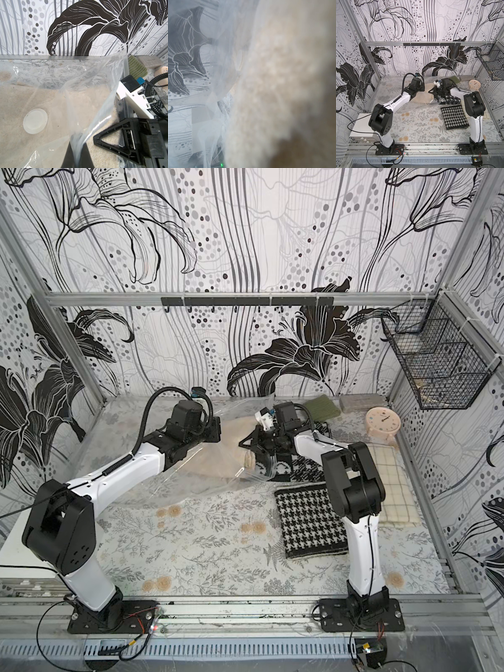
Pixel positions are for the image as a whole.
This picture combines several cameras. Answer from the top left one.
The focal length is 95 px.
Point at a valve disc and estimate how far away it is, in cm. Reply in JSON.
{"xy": [35, 121], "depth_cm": 25.8}
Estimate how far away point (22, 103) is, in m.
0.275
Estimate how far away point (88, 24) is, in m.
0.349
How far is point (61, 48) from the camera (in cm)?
40.0
